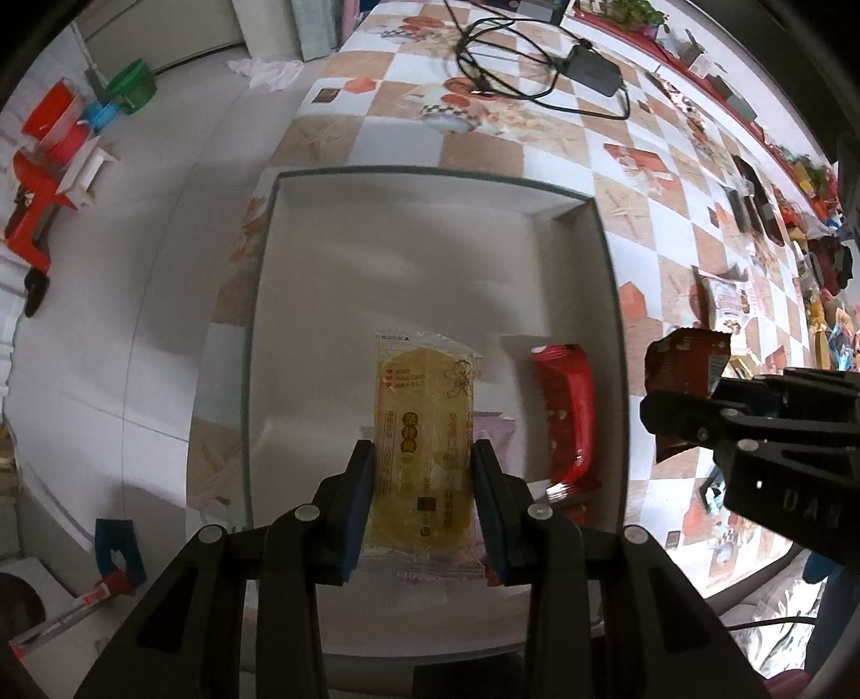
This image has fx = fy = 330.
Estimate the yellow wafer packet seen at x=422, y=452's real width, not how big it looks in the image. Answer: 3.5 centimetres
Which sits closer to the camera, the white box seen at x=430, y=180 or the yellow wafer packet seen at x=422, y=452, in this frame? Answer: The yellow wafer packet
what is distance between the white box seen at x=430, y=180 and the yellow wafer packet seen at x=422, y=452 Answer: 16.3 centimetres
